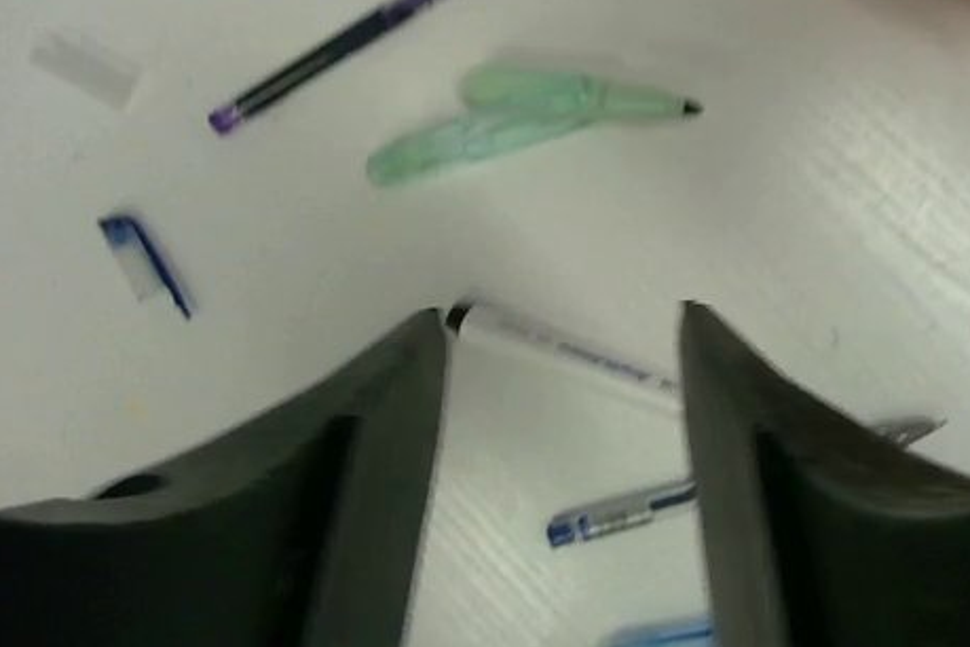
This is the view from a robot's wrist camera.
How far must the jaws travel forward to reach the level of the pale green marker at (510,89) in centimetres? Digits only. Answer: 14.0
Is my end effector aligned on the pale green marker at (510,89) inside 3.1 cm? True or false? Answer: false
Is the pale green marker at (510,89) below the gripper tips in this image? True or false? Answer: false
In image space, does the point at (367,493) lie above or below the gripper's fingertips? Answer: below
